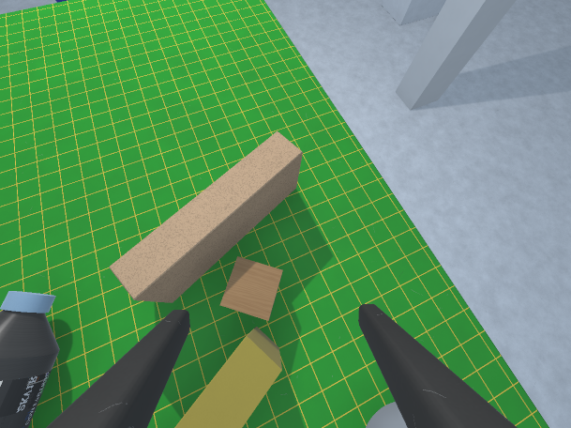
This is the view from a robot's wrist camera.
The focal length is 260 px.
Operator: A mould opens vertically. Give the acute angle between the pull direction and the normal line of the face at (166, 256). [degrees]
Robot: ~0 degrees
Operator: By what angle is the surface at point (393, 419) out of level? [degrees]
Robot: ~88 degrees
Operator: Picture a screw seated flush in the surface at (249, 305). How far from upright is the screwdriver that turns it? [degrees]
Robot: ~0 degrees
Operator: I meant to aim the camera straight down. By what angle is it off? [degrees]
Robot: ~20 degrees
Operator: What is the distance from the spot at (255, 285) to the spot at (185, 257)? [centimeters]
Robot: ~6.1 cm
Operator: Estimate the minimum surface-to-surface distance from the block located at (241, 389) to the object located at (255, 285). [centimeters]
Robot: ~0.9 cm
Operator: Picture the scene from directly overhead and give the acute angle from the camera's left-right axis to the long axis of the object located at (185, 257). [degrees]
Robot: ~46 degrees
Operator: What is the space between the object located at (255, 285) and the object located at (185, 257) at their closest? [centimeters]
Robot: ~2.0 cm
